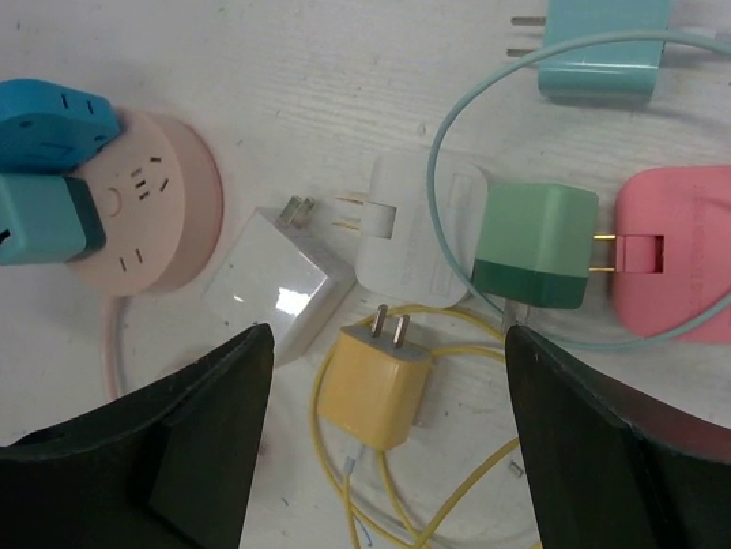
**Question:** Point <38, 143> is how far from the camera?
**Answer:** 10.0 inches

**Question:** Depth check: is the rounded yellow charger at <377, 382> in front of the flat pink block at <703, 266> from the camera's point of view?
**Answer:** nope

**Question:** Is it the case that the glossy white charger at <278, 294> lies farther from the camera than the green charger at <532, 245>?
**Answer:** yep

